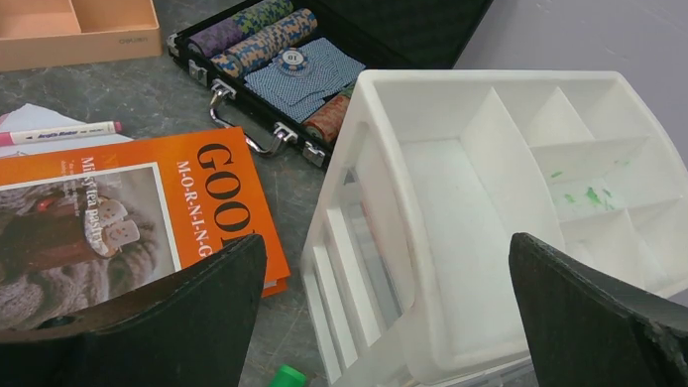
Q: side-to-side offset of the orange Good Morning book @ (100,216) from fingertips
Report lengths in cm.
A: 24.5 left
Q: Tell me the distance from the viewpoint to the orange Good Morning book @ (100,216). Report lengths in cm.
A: 36.1
